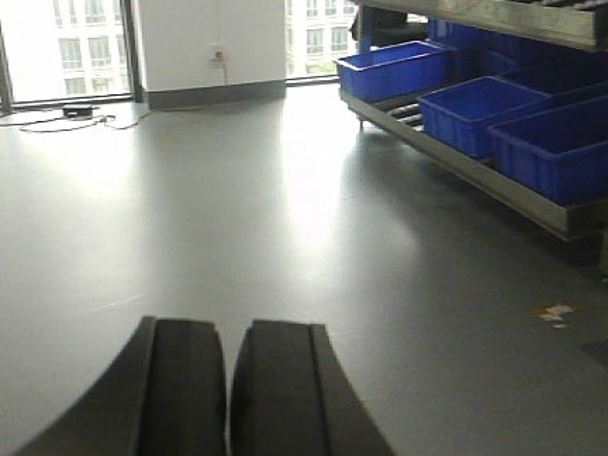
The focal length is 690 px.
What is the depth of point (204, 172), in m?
2.98
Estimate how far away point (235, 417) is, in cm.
9.9
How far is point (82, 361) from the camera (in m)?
1.73
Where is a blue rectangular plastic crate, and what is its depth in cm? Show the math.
Position in the image: (390, 71)
Opposite edges: (341, 82), (455, 57)
Apparent size = √((455 - 341)² + (82 - 57)²) = 117 px
Real size ≈ 49.5 cm
Distance from the camera = focal length · real size / apparent size = 690 · 49.5 / 117 = 291.9 cm
